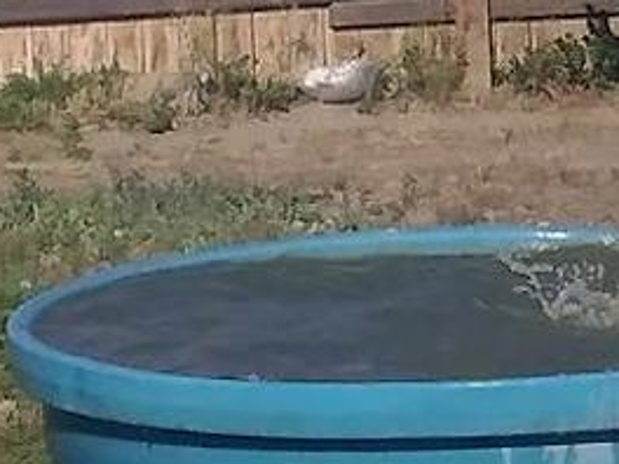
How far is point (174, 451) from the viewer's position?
4859 mm

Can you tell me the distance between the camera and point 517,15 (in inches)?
507

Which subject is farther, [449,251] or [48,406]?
[449,251]

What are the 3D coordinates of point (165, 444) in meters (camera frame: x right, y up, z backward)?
(-0.25, -0.37, -4.87)

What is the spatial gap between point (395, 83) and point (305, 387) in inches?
322

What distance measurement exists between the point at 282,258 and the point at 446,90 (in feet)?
20.4

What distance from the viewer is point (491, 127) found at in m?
11.8

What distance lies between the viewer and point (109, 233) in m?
9.06

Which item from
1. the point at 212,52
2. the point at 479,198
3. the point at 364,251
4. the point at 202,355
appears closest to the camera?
the point at 202,355

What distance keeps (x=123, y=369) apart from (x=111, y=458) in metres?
0.19

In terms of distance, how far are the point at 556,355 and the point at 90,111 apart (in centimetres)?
727

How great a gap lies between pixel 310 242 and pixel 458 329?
3.05ft

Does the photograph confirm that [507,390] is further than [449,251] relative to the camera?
No

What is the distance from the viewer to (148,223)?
30.2 feet

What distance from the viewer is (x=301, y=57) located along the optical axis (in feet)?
42.2

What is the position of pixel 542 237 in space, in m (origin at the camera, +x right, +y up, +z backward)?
(0.56, -0.01, -6.67)

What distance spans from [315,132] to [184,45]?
1070mm

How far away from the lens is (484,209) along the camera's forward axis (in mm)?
9773

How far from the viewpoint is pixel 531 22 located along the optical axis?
12919 millimetres

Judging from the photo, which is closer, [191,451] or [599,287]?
[191,451]

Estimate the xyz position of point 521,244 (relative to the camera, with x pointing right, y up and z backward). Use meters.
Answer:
(0.50, -0.03, -6.61)

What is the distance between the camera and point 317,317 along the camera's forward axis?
5.81m

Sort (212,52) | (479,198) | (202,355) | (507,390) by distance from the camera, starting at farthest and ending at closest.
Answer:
(212,52) > (479,198) > (202,355) > (507,390)
